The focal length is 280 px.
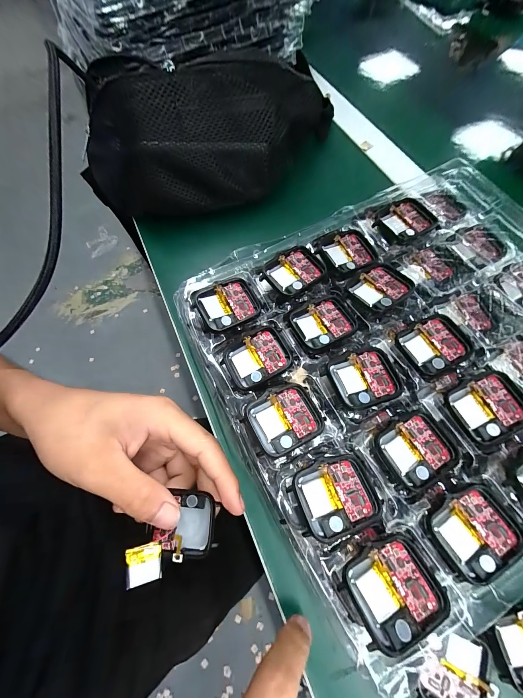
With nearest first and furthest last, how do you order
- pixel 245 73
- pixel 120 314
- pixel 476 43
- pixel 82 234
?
pixel 245 73
pixel 476 43
pixel 120 314
pixel 82 234

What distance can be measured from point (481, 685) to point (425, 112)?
111.4 centimetres

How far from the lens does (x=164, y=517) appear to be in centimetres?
16.1

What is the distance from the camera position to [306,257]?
227 mm

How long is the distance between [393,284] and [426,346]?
52 mm

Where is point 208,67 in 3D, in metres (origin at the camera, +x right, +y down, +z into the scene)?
(-0.049, -0.254, 0.264)

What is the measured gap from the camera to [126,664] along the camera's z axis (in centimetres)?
26.1

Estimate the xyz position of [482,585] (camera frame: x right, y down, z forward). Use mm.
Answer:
(111, 120, 136)

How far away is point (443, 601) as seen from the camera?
0.130 m

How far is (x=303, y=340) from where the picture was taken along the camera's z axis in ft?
0.658

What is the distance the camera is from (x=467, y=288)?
21.9cm

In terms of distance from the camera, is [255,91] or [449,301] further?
[255,91]

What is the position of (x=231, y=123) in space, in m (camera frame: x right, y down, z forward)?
(-0.030, -0.216, 0.278)

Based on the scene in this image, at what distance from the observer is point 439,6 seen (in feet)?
2.014

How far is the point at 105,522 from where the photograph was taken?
29.9 cm

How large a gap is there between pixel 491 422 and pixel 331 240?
0.569 feet

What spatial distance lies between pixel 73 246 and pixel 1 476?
4.232ft

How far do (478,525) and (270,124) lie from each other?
362mm

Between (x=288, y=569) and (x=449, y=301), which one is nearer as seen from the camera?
(x=288, y=569)

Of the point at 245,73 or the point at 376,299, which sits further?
the point at 245,73

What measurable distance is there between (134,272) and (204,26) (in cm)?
95.7

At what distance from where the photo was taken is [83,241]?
1242mm

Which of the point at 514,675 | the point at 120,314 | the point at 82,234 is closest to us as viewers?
the point at 514,675
